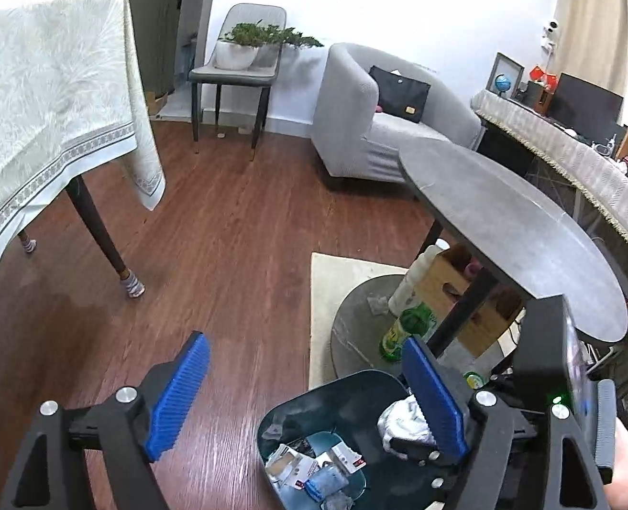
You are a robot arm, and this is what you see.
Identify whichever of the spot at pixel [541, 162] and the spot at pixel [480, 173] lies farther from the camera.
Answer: The spot at pixel [541, 162].
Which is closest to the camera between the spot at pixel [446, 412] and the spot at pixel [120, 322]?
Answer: The spot at pixel [446, 412].
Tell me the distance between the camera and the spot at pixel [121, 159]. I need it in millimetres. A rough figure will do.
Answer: Approximately 462 mm.
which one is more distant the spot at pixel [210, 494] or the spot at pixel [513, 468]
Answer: The spot at pixel [210, 494].
